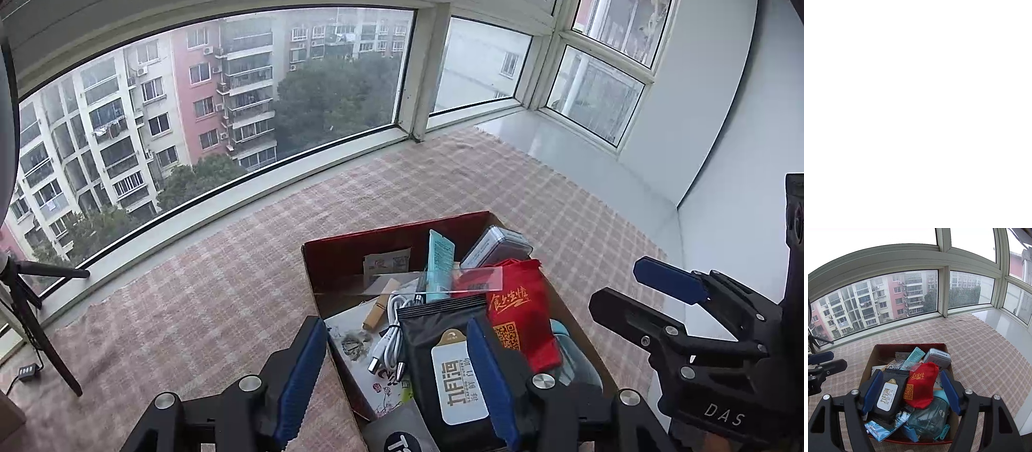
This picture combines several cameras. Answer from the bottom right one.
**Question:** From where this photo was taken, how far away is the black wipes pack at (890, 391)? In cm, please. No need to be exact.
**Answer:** 22 cm

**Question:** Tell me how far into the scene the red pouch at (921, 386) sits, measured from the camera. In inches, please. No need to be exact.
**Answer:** 8 in

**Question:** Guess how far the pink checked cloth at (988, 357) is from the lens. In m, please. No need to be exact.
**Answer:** 0.41 m

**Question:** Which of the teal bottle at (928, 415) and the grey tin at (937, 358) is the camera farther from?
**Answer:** the grey tin

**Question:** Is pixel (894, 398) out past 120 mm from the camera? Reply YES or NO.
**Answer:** YES

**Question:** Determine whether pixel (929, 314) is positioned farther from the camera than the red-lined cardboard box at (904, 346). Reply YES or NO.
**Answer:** YES

